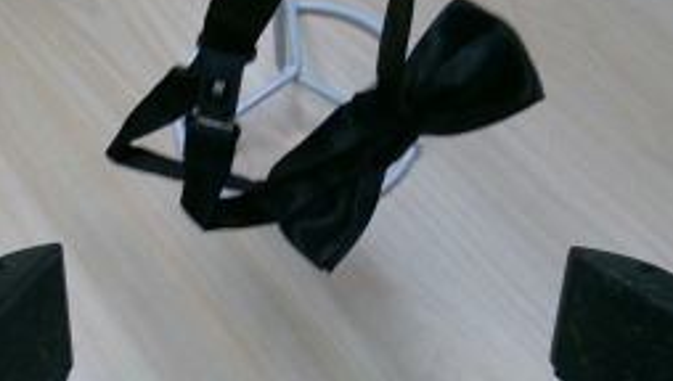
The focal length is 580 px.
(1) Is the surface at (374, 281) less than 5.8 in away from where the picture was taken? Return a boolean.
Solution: false
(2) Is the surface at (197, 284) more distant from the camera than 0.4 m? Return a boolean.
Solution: false
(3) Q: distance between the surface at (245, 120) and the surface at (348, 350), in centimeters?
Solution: 13.5 cm
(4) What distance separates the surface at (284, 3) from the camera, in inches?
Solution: Around 13.5 in.
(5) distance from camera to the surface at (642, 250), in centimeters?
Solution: About 29.6 cm from the camera.
